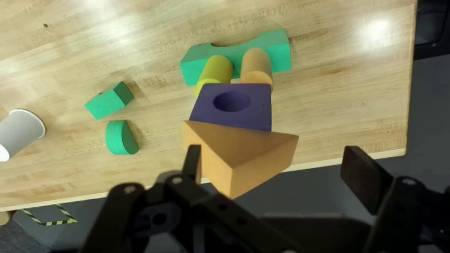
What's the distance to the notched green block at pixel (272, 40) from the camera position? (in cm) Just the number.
35.0
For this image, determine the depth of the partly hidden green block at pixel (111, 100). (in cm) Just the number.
45.7
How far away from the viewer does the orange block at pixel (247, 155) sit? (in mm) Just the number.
197
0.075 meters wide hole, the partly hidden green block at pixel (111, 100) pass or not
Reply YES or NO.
YES
